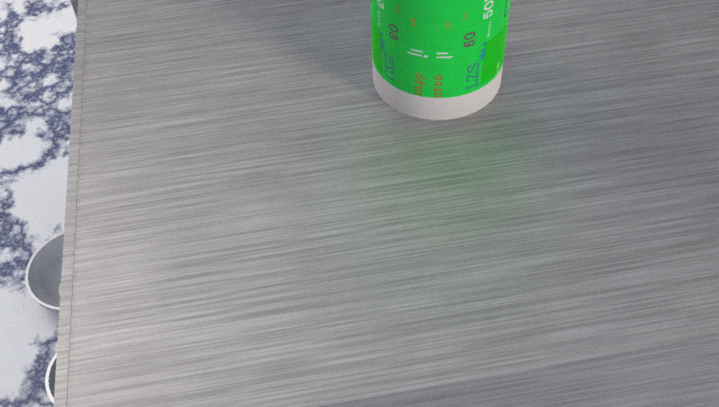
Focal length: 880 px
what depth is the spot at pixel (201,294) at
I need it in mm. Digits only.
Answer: 375
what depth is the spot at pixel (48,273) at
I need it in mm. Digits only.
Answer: 986
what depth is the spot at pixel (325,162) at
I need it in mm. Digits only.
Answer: 423
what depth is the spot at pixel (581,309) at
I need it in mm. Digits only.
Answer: 364
